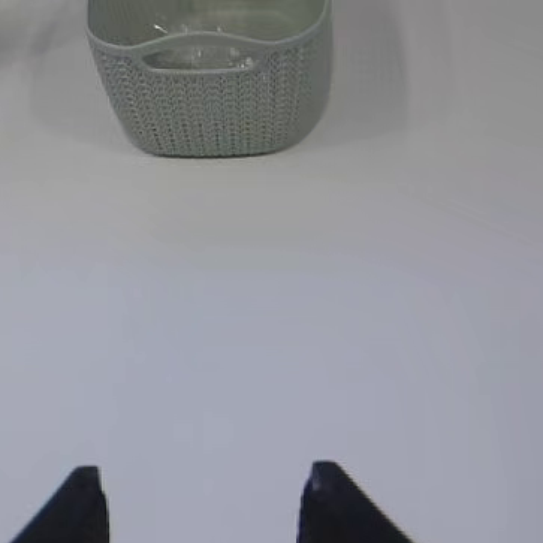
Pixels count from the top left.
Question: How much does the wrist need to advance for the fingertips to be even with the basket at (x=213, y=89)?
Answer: Along the tool axis, the basket at (x=213, y=89) sits beyond the tool tip by 0.372 metres.

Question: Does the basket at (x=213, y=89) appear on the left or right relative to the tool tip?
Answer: Horizontally, the basket at (x=213, y=89) is offset from the gripper to the right.

